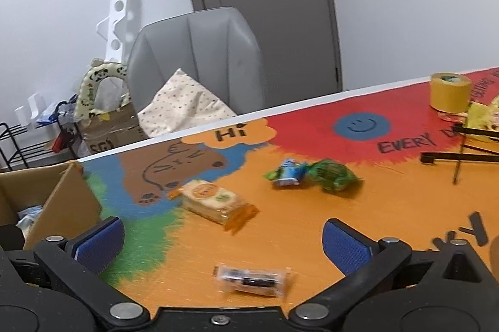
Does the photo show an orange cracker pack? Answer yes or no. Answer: yes
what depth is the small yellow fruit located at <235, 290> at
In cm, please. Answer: I'd need a view that shows the small yellow fruit, and this one doesn't.
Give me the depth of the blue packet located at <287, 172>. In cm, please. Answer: The blue packet located at <287, 172> has a depth from the camera of 37.3cm.
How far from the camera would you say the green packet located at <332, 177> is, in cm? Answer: The scene depth at the green packet located at <332, 177> is 33.9cm.
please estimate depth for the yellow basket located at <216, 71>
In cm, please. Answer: I can't tell, because I don't see any yellow basket.
